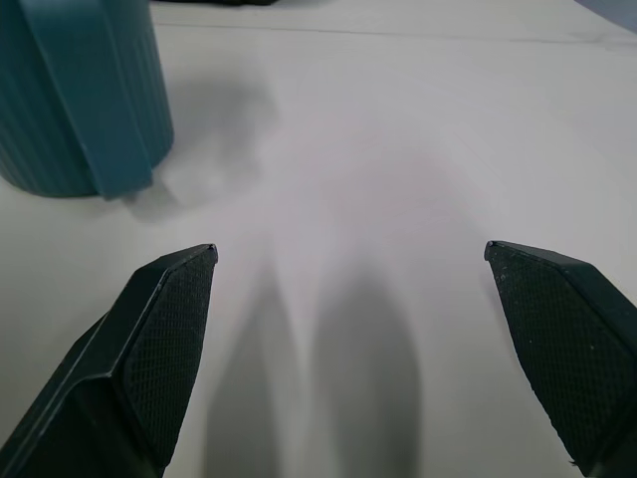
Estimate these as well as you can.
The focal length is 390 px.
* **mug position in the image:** (80, 90)
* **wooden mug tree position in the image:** wooden mug tree not found
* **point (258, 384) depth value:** 4.4 inches
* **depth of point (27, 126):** 5.1 inches
